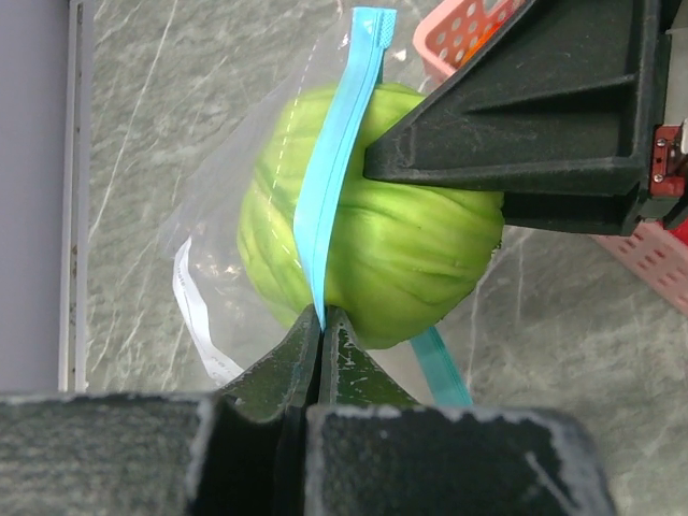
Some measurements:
The range from the camera to the spot at [418, 388] is 33.0 cm.
Of the two, the spot at [259, 263] and the spot at [641, 281], the one nearest the camera is the spot at [259, 263].
Of the spot at [14, 118] and the spot at [635, 302], the camera is farther from the spot at [14, 118].
